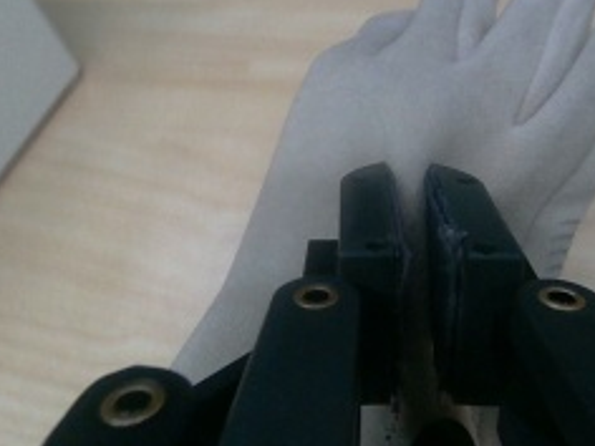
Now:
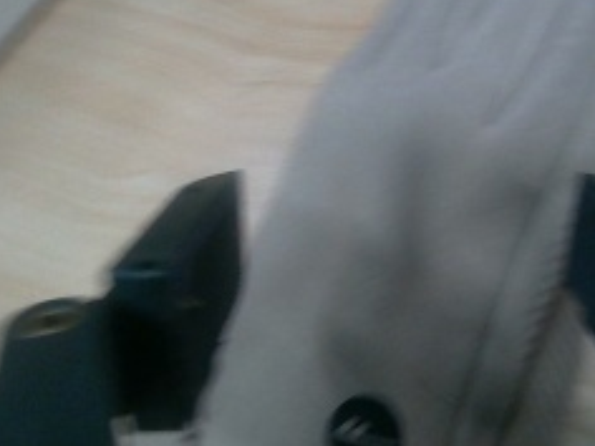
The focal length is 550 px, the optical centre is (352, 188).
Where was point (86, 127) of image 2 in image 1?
[68, 291]
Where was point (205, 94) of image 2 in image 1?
[179, 249]
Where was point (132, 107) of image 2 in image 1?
[110, 267]
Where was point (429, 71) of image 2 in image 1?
moved
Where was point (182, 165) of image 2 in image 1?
[168, 320]
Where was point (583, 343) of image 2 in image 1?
out of view
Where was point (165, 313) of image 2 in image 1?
on the gripper
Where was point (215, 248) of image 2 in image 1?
on the gripper
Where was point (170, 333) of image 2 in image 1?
on the gripper
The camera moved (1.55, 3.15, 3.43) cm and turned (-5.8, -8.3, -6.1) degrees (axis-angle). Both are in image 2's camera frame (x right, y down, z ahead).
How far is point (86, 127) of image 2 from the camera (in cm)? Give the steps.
In image 1: (68, 291)
Lens distortion: small
Without the rotation = (68, 291) rotated by (5.8, 8.3, 6.1) degrees = (159, 205)
Disparity in y = 205 - 127 = 78 px
Pixels from centre = 205 - 188 = 17 px
Depth = (focal length * move down - pixels from centre * move ahead) / disparity = (550 * 3.15 - 17 * 3.43) / 78 = (1732.5 - 58.31) / 78 = 1674.19 / 78 = 21.5 cm
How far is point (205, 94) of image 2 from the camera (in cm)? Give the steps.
In image 1: (179, 249)
Lens distortion: small
Without the rotation = (179, 249) rotated by (5.8, 8.3, 6.1) degrees = (261, 178)
Disparity in y = 178 - 94 = 84 px
Pixels from centre = 178 - 188 = -10 px
Depth = (focal length * move down - pixels from centre * move ahead) / disparity = (550 * 3.15 - (-10) * 3.43) / 84 = (1732.5 - (-34.3)) / 84 = 1766.8 / 84 = 21.0 cm
